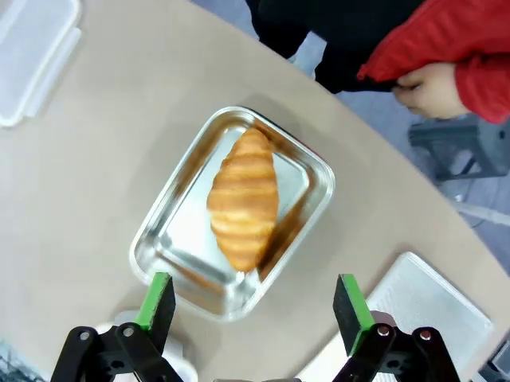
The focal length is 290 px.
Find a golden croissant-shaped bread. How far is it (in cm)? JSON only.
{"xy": [243, 195], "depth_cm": 25.5}
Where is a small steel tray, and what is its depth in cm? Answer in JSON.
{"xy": [174, 242], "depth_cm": 30.2}
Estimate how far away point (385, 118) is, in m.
1.17
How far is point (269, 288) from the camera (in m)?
0.32
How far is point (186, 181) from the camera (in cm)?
28.6
